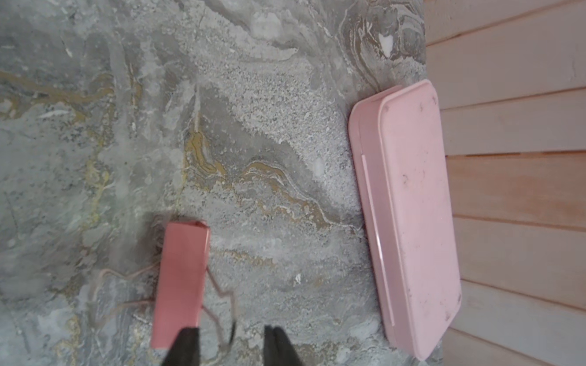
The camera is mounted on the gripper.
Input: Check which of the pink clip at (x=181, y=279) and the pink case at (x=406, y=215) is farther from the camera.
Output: pink case
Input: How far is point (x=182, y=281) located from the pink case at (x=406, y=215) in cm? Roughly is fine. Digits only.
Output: 17
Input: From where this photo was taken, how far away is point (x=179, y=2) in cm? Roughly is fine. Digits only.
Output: 14
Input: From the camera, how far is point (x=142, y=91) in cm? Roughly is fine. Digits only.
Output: 13
